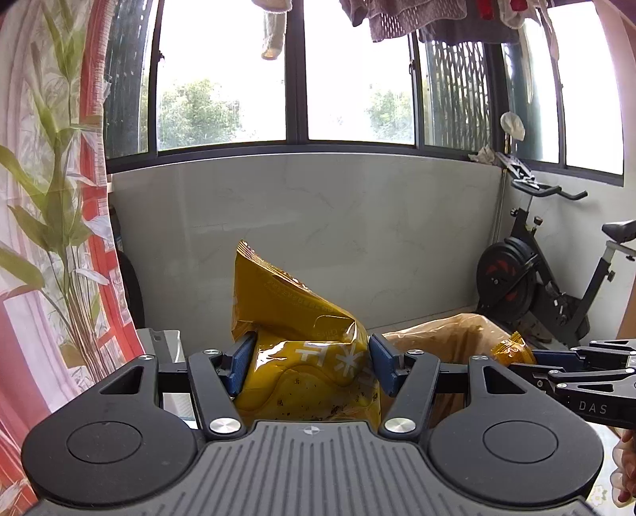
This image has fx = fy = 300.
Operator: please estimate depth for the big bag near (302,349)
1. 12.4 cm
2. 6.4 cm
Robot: 1. 12.4 cm
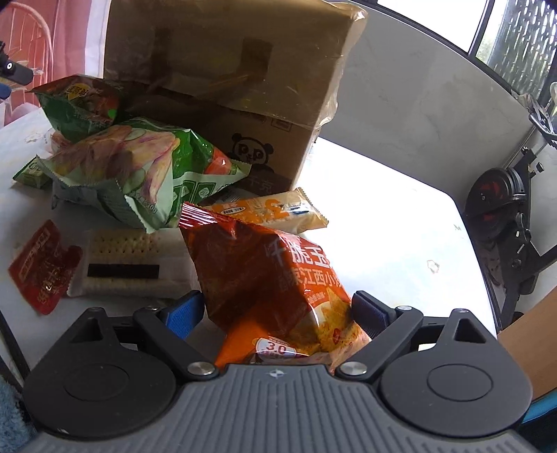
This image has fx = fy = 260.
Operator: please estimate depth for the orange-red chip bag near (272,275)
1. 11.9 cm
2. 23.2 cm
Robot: 1. 11.9 cm
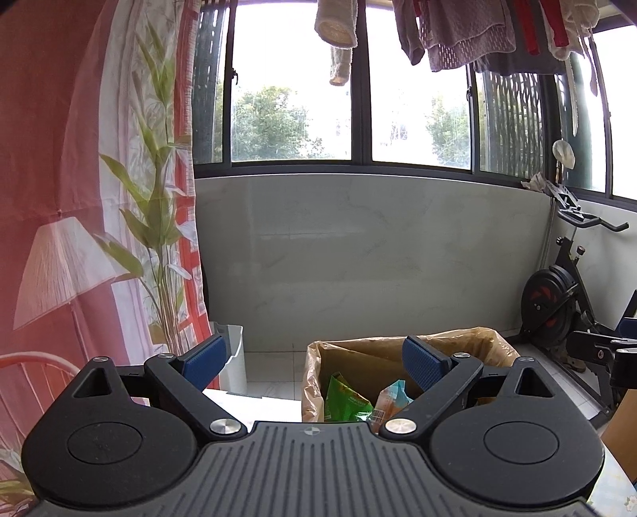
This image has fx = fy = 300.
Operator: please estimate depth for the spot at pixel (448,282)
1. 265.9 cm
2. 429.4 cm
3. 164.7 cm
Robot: 3. 164.7 cm
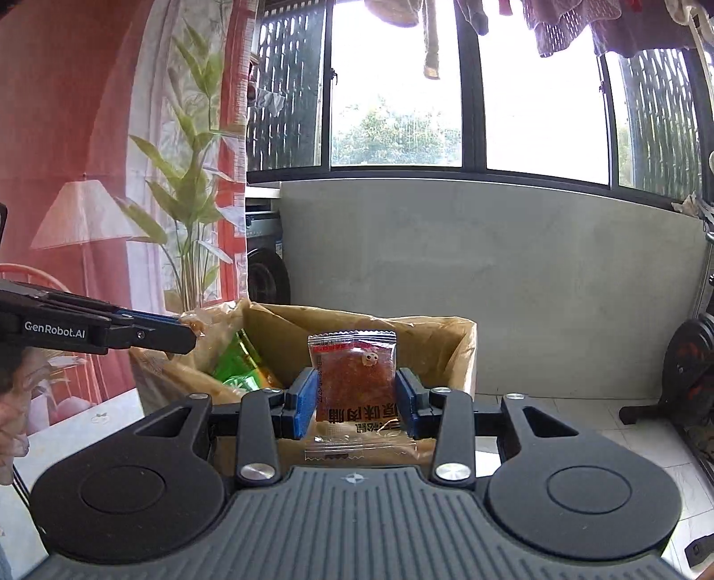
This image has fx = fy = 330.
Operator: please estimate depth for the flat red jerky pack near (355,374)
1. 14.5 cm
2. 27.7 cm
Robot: 1. 14.5 cm
